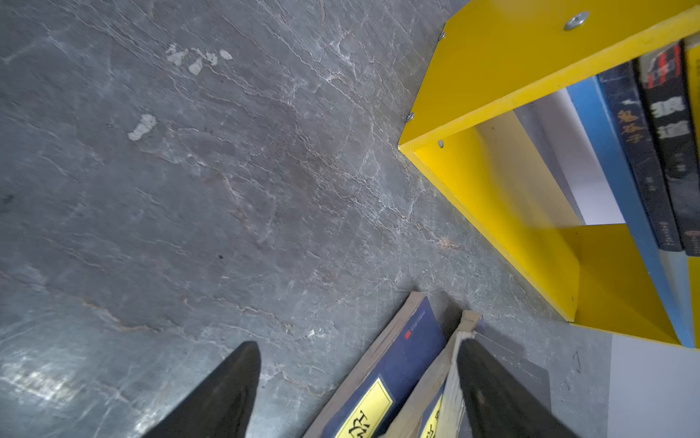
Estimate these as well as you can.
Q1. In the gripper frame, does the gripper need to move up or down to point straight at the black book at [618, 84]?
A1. Up

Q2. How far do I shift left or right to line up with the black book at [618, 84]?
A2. Right: 15 cm

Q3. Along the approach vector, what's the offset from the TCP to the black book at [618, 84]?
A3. 9 cm

